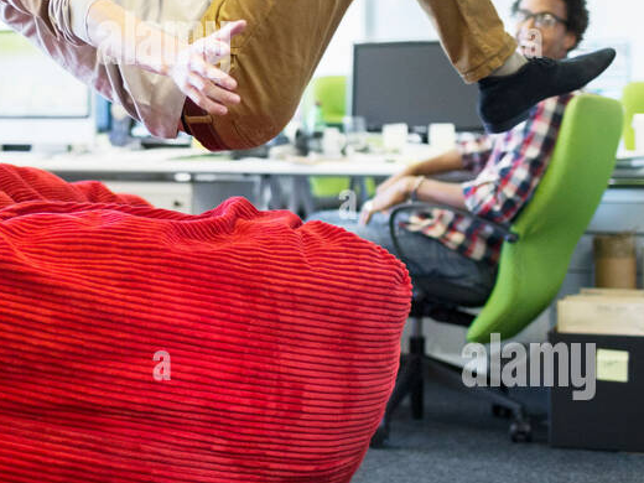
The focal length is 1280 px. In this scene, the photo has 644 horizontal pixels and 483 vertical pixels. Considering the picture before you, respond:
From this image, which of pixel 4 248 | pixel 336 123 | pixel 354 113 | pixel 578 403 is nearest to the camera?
pixel 4 248

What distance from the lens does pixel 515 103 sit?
2.57m

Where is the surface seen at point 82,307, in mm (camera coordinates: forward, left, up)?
(1738, 327, -91)

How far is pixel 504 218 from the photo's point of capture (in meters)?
3.57

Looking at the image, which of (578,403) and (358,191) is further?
(358,191)

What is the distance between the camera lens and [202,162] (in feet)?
15.9

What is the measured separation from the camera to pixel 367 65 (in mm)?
5352

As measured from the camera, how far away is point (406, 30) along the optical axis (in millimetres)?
13341

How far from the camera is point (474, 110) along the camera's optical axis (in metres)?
5.17

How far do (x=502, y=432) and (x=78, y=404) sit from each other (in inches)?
92.5

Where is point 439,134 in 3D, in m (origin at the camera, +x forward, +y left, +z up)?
(5.14, -0.46, 0.43)

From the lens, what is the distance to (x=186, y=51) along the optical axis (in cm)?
173

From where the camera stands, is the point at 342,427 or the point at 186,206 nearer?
the point at 342,427

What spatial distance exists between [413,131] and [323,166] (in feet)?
3.71

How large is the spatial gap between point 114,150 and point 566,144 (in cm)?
259

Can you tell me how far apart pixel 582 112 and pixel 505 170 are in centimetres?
26

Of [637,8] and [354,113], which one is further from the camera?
[637,8]

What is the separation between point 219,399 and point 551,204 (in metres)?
1.86

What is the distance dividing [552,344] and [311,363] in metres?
1.84

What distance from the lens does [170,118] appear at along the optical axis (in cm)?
223

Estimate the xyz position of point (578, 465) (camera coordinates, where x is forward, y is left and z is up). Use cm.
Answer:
(354, -66, -58)

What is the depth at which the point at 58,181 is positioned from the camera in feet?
9.30

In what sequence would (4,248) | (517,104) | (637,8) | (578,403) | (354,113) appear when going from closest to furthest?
(4,248)
(517,104)
(578,403)
(354,113)
(637,8)
